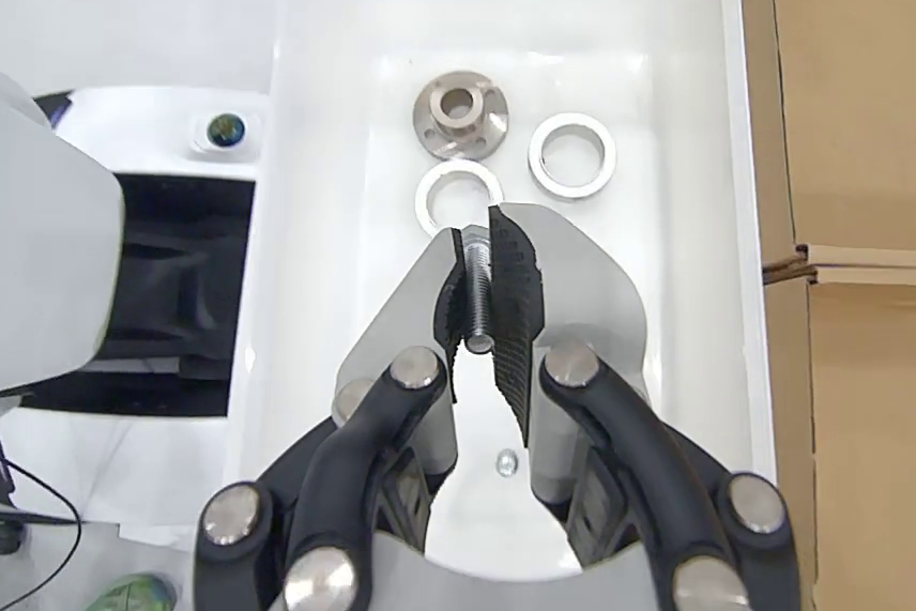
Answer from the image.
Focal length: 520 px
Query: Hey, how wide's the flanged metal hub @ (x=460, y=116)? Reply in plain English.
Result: Width-wise, the flanged metal hub @ (x=460, y=116) comes in at 5.5 cm.
